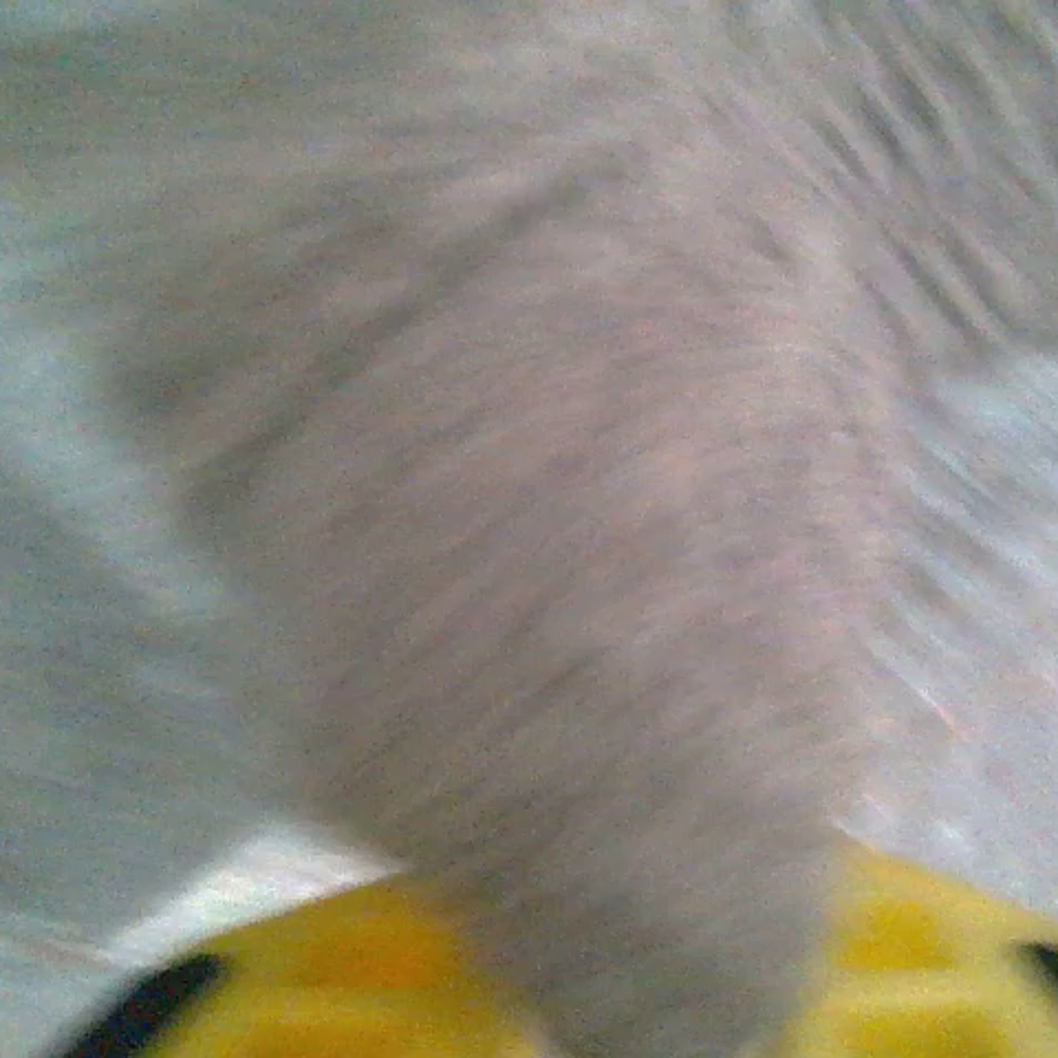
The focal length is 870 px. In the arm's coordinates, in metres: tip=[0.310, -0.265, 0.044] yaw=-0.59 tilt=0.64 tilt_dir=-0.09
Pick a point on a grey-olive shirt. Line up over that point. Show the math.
Grey-olive shirt: at (576, 618)
Where the gripper would land: (499, 754)
Offset right in the image ≈ -0.005 m (measured parallel to the ground, though from here the point appears right of the landing spot)
Offset up in the image ≈ 0.028 m
Image right, in the arm's axes = (cos(yaw), sin(yaw)) = (cos(-0.59), sin(-0.59)) = (0.831, -0.556)
Image up, in the arm's axes = (-sin(yaw), cos(yaw)) = (0.556, 0.831)
Move = offset right · image right + offset up · image up = -0.005 · (0.831, -0.556) + 0.028 · (0.556, 0.831) = (0.011, 0.026) m
Target = tip + move = (0.310, -0.265) + (0.011, 0.026) = (0.321, -0.239) m
Length of the move = √(0.011² + 0.026²) = 0.028 m
Already lined up (within 0.02 m)? 0.028 ≥ 0.02, so no
